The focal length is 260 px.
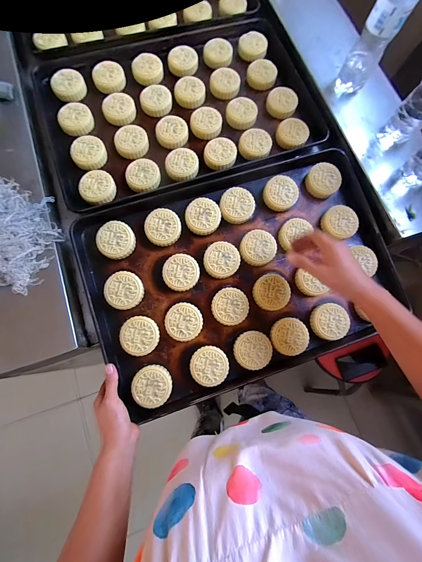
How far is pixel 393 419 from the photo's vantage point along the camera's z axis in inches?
48.60

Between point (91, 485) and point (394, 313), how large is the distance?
48.0 cm

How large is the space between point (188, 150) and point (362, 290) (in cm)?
44.3

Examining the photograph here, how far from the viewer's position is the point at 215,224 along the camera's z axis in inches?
20.92

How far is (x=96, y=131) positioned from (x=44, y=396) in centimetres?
136.1

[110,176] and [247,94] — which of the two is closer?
[110,176]

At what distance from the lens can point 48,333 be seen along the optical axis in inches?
21.25

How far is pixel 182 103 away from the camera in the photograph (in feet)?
2.028

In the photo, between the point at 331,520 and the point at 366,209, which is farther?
the point at 366,209

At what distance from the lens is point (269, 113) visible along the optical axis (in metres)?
0.629

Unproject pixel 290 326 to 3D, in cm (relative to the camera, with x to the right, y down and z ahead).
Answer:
(15.5, 8.8, 50.9)

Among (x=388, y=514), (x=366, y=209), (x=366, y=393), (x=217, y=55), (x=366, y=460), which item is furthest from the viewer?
(x=366, y=393)

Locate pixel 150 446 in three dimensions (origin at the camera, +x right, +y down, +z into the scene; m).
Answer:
(-0.276, 0.755, 1.197)

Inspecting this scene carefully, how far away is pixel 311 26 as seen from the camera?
68.8 centimetres

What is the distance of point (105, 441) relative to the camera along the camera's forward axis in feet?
1.312

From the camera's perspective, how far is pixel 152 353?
505 mm

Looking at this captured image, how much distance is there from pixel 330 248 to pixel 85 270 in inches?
17.51

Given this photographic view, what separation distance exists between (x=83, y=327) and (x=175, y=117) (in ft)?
1.625

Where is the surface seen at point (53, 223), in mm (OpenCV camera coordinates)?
(-305, -112, 508)

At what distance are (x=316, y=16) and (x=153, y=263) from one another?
2.564 feet

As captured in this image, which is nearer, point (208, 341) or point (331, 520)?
point (331, 520)

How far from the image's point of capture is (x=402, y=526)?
18.6 centimetres

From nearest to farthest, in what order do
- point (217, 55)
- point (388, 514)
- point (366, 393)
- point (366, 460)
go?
point (388, 514)
point (366, 460)
point (217, 55)
point (366, 393)
